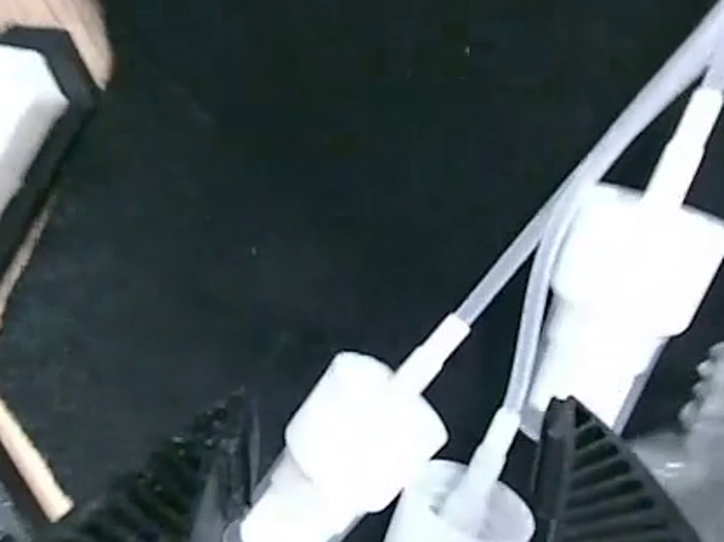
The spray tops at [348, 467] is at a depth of 0.13 meters.
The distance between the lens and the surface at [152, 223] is 0.14 meters.
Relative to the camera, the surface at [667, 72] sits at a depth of 0.13 meters.
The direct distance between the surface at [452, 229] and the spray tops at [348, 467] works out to 0.04 meters.
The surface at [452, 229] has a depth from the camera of 0.13 meters.
